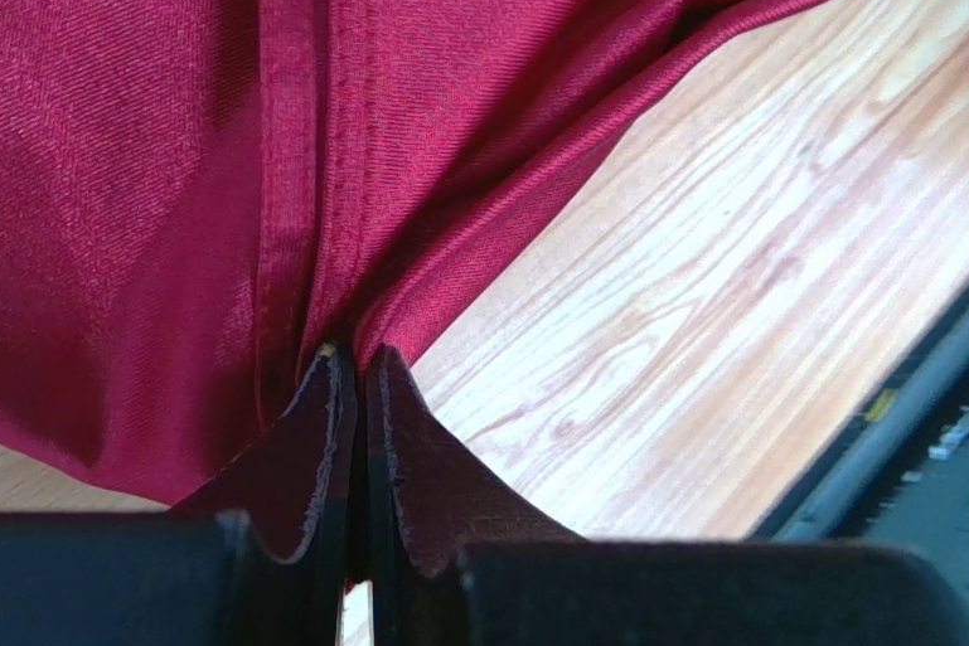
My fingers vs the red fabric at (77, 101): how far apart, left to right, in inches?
Left: 1.7 inches

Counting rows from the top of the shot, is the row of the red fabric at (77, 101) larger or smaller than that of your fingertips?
Smaller

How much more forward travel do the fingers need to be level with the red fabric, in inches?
Approximately 0.8 inches

